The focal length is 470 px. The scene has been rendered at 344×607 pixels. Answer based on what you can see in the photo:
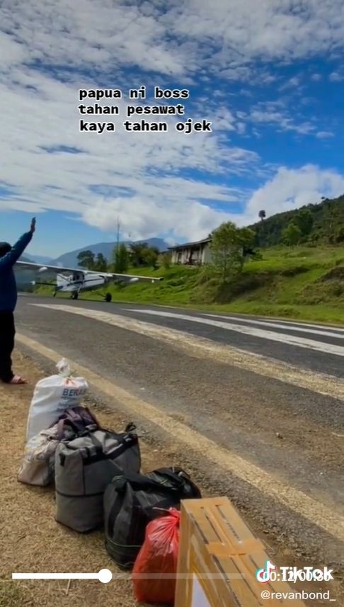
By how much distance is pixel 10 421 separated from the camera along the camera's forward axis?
475 centimetres

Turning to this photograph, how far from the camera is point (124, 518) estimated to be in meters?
2.70

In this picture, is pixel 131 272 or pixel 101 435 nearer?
pixel 101 435

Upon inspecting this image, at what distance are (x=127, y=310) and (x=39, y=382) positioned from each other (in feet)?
44.8

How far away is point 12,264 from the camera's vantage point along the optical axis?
5727 millimetres

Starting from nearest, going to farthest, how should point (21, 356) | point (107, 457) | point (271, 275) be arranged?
point (107, 457), point (21, 356), point (271, 275)

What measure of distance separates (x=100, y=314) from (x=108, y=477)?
11.8 meters

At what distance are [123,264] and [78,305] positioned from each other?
5761 cm

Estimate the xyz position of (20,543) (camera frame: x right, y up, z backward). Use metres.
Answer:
(-0.91, -1.43, -2.80)

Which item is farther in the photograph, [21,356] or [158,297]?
[158,297]

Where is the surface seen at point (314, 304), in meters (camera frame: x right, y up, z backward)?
(9.78, -0.10, -32.19)

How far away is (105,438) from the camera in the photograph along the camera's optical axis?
3.32 metres

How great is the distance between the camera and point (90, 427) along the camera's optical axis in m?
3.52

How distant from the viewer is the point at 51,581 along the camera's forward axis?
8.25 feet

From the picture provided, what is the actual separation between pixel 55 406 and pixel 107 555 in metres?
1.50

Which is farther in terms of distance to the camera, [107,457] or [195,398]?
[195,398]

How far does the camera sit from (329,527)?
10.5 ft

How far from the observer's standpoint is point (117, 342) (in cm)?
957

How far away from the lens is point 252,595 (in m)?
1.66

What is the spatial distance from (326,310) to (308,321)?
7.27 m

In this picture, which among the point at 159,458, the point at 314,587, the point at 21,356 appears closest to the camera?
the point at 314,587

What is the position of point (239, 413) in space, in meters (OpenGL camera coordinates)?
(0.79, -1.27, -5.45)

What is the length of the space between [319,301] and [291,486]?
3007 cm
